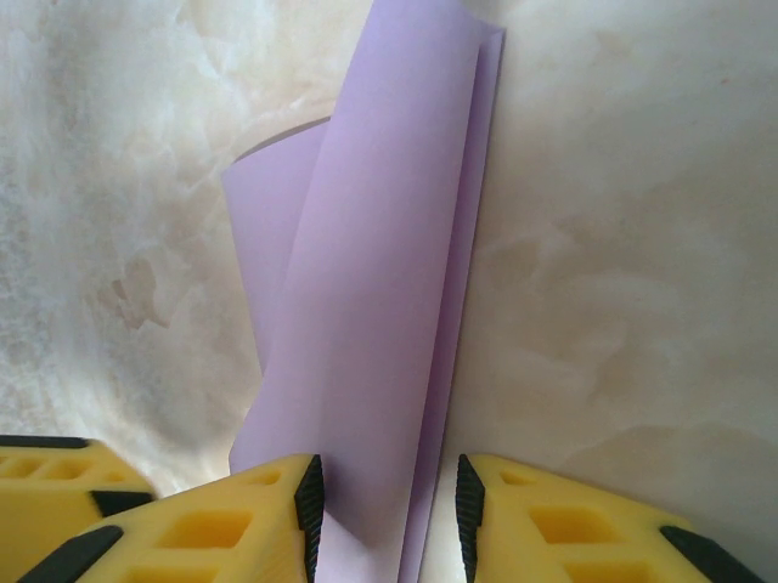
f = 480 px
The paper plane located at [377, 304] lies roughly 3.7 cm from the fingertips.
